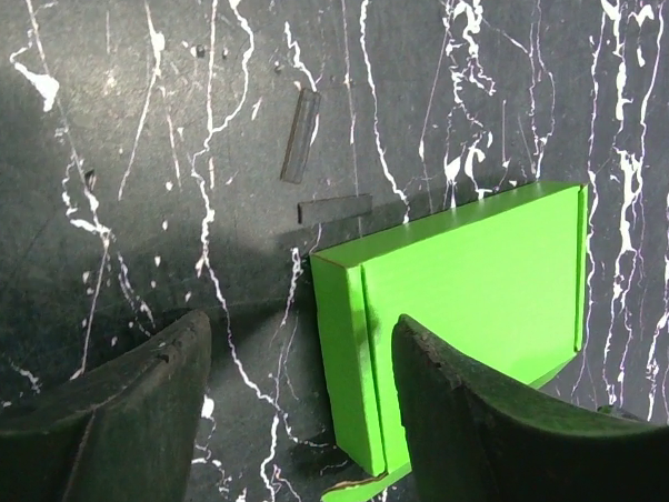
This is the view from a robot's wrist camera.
Looking at the image, does the paper box at <478, 279> sit to the right of the end effector?
a) No b) Yes
b)
how far do I still have to push forward to be even with the paper box at <478, 279>
a) 2.6 cm b) 1.4 cm c) 0.8 cm d) 0.4 cm
a)
